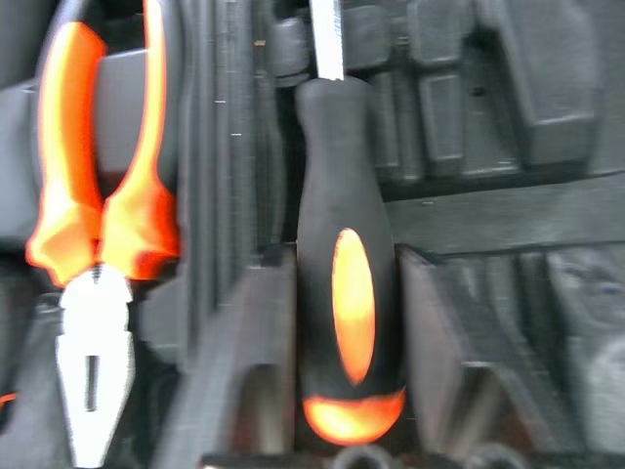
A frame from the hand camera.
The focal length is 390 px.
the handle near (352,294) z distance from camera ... 0.075 m.
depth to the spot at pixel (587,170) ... 0.095 m.
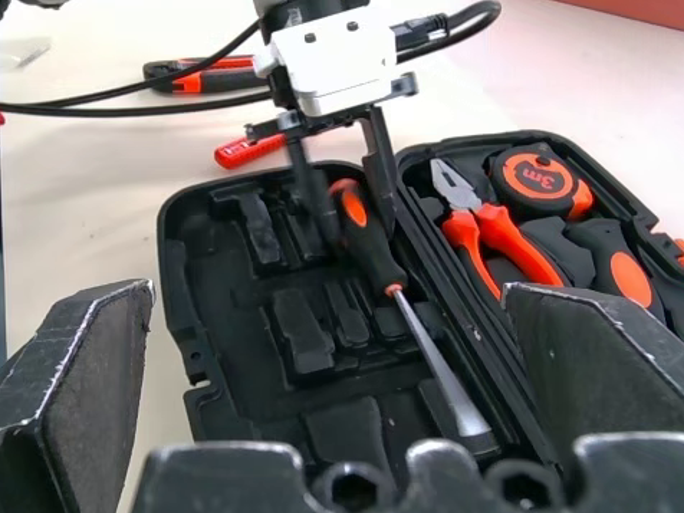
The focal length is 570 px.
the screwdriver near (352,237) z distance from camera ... 0.321 m.
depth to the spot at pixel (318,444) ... 0.245 m.
